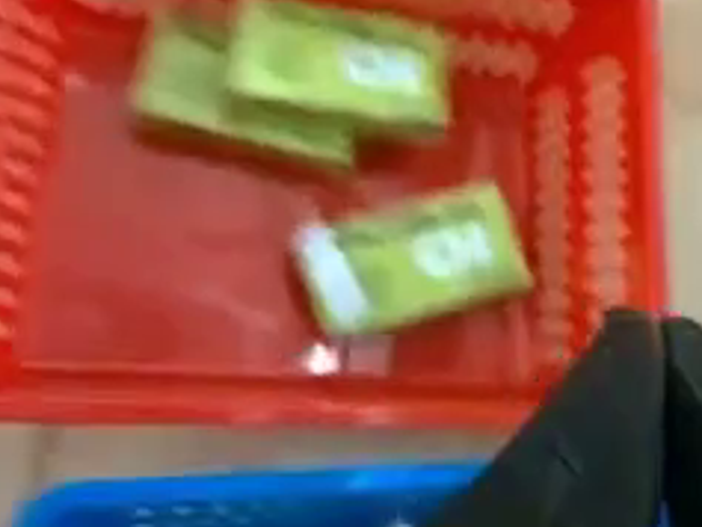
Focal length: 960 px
Say the depth of the surface at (69, 282). Somewhere near 27.4 centimetres.
How far do you reckon the surface at (333, 267) is from the surface at (161, 466)? Best guess: 6.8 centimetres.
Report the depth value at the surface at (60, 185). That's 27.6 centimetres.
Straight-line distance, the surface at (191, 60) to the surface at (60, 185)? Around 4.7 centimetres.
What's the camera depth reading for the surface at (333, 267)? 27.4 centimetres or so.
